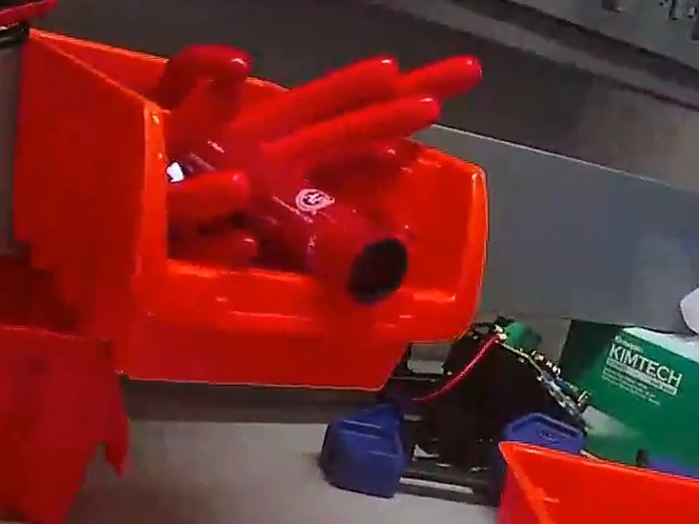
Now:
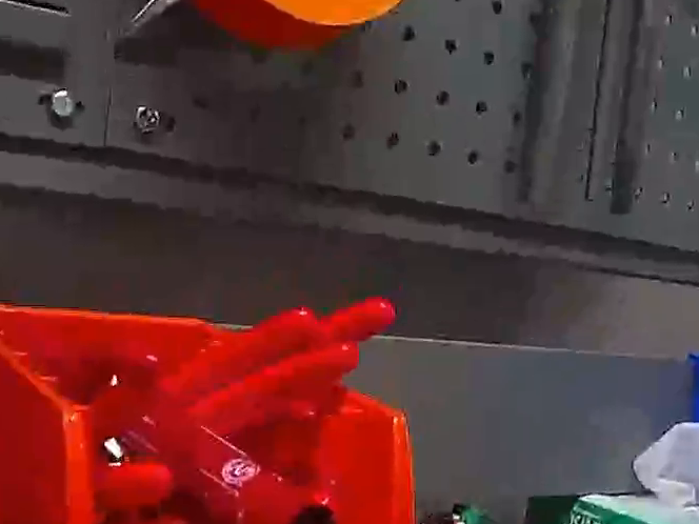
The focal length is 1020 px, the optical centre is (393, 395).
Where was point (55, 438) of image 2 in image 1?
[131, 134]
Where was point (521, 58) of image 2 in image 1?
out of view
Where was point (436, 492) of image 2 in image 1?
[482, 302]
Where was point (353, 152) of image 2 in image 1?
out of view
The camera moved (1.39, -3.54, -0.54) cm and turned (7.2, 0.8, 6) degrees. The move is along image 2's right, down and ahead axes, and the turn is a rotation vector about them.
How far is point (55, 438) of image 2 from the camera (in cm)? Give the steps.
Same point in image 1: (131, 134)
Lens distortion: small
Without the rotation = (131, 134) rotated by (-7.2, -0.8, -6) degrees = (103, 295)
Parallax in y = 295 - 438 = -143 px
Pixels from centre = 295 - 395 = -100 px
Depth = (focal length * move down - pixels from centre * move ahead) / parallax = (1020 * (-3.54) - (-100) * (-0.54)) / (-143) = (-3610.8 - 54) / (-143) = -3664.8 / (-143) = 25.6 cm
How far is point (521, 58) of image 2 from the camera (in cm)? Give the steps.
Same point in image 1: out of view, so can't triangulate
Depth ≈ 52.2 cm
